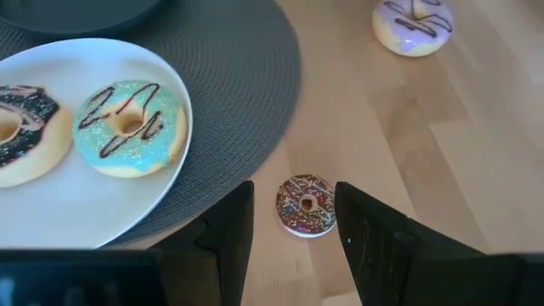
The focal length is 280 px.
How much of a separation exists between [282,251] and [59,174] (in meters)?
0.189

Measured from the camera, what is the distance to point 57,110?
0.698 feet

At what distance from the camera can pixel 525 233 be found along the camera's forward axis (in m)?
0.224

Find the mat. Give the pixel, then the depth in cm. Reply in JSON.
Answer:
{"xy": [246, 93], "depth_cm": 26.8}

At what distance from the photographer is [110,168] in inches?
7.73

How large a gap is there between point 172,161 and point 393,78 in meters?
0.232

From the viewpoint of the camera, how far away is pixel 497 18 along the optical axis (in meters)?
0.333

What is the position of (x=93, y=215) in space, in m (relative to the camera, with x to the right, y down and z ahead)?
(-0.131, 0.046, 0.202)

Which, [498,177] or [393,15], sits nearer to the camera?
[498,177]

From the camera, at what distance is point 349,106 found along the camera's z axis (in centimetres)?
26.9

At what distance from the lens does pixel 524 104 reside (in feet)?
0.915

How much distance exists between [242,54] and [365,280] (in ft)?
0.845

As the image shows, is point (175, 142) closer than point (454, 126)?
Yes

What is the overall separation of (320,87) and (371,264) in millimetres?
223

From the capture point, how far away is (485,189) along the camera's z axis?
0.780 feet

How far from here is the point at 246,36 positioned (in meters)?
0.300

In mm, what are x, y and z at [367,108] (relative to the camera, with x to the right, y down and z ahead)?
(94, -43, 268)

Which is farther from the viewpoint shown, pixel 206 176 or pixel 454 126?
pixel 454 126
